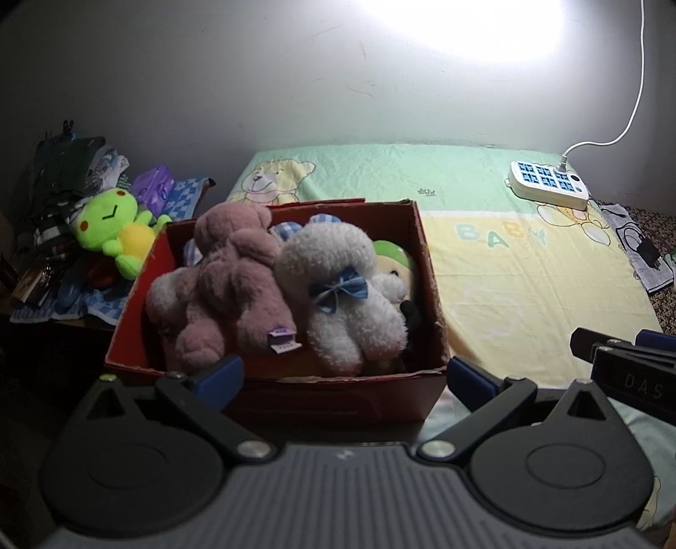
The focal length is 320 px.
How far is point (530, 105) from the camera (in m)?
0.527
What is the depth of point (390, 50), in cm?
48.6
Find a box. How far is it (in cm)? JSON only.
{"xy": [306, 397], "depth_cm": 21.3}
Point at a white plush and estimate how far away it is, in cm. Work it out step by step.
Position in the image: (367, 328)
Edges: (310, 223), (381, 360)
Apparent size = √((381 - 310)² + (360 - 223)²) = 154 px
True size ≈ 10.8 cm
Depth = focal length · true size / apparent size = 320 · 10.8 / 154 = 22.4 cm
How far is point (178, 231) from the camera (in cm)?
32.0
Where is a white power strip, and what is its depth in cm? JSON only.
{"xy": [531, 182], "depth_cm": 47.9}
